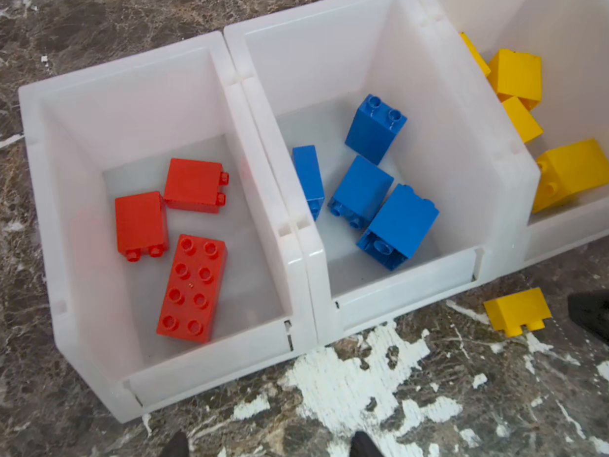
If I push the blue brick located at (399, 228) from its left side, will it move away from the centre or toward the centre of the photo?
Away from the centre.
To move the long red lego located at (187, 318) onto the spot of the small yellow brick located at (576, 168) by the shortest path, which way does it go in the image, left or right?
Right.
In a left-to-right mirrored copy of this picture, which half holds the small yellow brick located at (576, 168): right or left?
Left.
If I drag the long red lego located at (187, 318) straight away from the blue brick located at (399, 228), which way does it move in the image, right or left?
Left.
If this photo were turned upside down, which would then appear higher in it: the small yellow brick located at (576, 168) or the long red lego located at (187, 318)?
The long red lego.
If you spun the picture half a turn, which of the long red lego located at (187, 318) or the small yellow brick located at (576, 168) would sit lower in the frame?
The small yellow brick.
